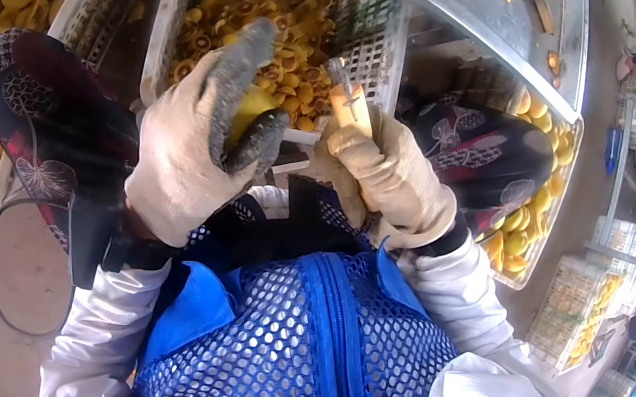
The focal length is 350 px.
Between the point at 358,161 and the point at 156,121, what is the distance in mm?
139

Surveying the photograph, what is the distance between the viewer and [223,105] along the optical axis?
183 millimetres

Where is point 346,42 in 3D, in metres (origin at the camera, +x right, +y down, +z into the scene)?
(0.060, -0.309, 0.638)

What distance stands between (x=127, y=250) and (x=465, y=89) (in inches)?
33.00

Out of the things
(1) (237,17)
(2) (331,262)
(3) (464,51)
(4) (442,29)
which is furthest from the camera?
(3) (464,51)

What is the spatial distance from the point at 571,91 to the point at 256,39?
53.9 centimetres

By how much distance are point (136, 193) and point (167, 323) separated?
10.3 centimetres

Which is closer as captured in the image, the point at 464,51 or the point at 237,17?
the point at 237,17

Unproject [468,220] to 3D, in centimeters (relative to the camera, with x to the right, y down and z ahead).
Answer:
(19.0, 3.0, 40.6)

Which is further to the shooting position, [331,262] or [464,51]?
[464,51]

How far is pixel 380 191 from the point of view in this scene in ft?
0.82

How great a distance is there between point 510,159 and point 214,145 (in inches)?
14.51

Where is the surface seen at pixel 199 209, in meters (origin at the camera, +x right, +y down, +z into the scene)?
(-0.080, 0.008, 0.226)

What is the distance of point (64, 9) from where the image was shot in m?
0.29

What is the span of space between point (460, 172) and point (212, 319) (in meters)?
0.34

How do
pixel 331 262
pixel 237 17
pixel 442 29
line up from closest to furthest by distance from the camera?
pixel 331 262
pixel 442 29
pixel 237 17

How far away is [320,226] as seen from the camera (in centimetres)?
30.3

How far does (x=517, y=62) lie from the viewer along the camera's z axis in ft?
1.15

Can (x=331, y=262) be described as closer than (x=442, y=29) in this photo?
Yes

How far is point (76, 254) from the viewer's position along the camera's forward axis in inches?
7.46

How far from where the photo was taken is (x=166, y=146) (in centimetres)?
19.5

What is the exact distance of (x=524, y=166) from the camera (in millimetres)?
391

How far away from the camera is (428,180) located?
0.27 meters
